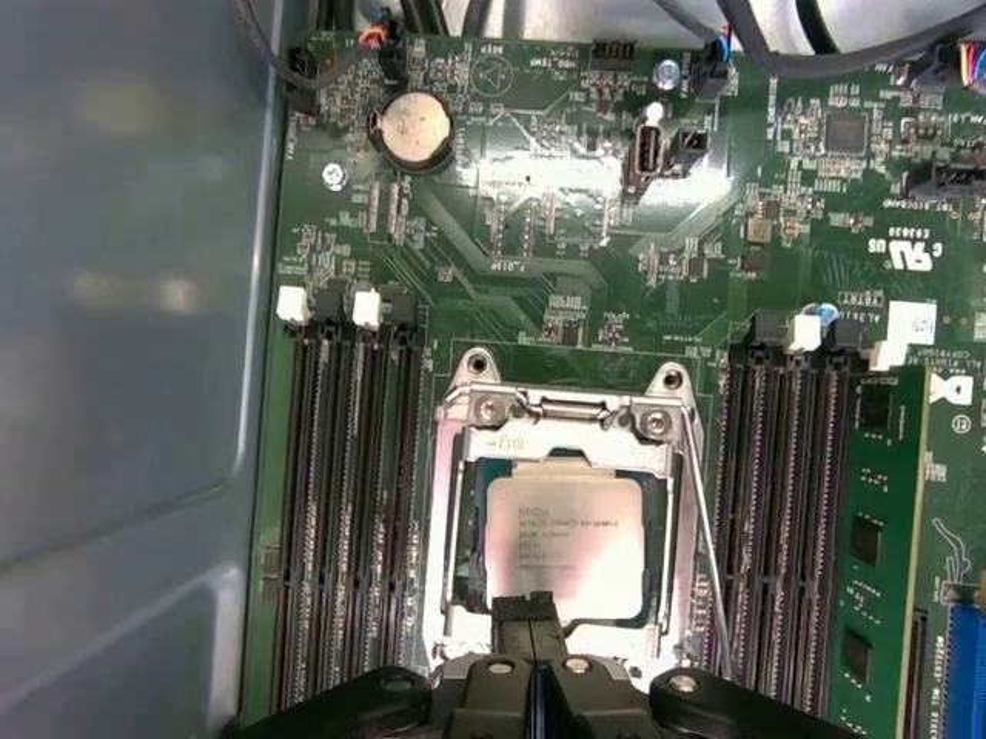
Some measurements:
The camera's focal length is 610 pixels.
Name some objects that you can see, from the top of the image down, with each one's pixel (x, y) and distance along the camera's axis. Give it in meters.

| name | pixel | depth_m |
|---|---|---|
| black cable | [743, 22] | 0.144 |
| black cable | [251, 30] | 0.149 |
| green motherboard | [576, 216] | 0.177 |
| blue connector | [828, 313] | 0.164 |
| black memory slot | [370, 399] | 0.176 |
| black memory slot | [335, 399] | 0.175 |
| metal CPU socket bracket | [658, 433] | 0.169 |
| black memory slot | [398, 507] | 0.176 |
| black memory slot | [918, 624] | 0.162 |
| black memory slot | [288, 650] | 0.177 |

